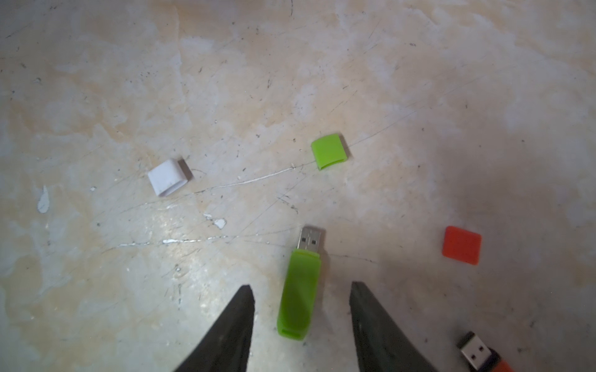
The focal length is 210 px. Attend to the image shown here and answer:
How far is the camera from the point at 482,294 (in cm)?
12.2

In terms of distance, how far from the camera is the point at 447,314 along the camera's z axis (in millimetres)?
121

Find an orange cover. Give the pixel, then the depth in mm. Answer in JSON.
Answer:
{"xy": [461, 245], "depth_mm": 122}

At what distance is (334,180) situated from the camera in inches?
5.32

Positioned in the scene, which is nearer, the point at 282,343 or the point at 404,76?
the point at 282,343

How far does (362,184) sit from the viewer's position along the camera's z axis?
0.440ft

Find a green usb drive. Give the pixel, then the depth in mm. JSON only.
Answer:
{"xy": [300, 290], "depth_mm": 118}

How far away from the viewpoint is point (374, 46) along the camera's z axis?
14.9cm

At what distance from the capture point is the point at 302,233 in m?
0.129

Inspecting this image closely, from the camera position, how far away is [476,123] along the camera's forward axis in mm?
138

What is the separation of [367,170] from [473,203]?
68mm

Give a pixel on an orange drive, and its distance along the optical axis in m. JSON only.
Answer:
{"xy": [480, 354], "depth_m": 0.113}

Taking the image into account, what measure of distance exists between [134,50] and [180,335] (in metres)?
0.187

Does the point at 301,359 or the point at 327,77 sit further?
the point at 327,77

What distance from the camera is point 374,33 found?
0.150 m

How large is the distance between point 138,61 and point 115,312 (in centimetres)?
15.9

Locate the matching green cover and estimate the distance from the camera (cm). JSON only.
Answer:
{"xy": [329, 151], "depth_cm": 13.1}

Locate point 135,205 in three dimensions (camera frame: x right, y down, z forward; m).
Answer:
(-0.108, 0.014, 0.137)

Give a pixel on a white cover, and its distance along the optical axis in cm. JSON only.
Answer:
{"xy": [168, 177], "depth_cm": 13.1}

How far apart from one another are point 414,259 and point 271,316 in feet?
0.303

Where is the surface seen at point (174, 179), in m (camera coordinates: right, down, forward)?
(-0.078, -0.002, 0.130)
